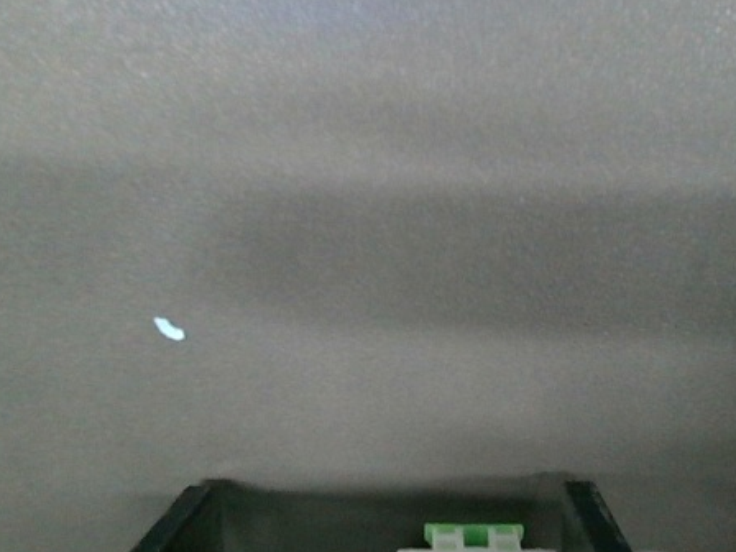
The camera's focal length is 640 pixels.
Report the depth value at the point at column 363, row 414. Round it.
6 inches.

how far between the point at column 176, row 381 and the point at column 457, row 15
Round it.
4 inches.

From the camera, how far is the point at column 33, row 189? Round it.
5 inches.

Estimate the distance from the camera to the point at column 661, row 324. Round it.
5 inches.

Distance of the point at column 457, row 15 from the lens? Round it.
5 inches.

the point at column 33, row 232 further than 7 inches from cam
Answer yes or no.
No.

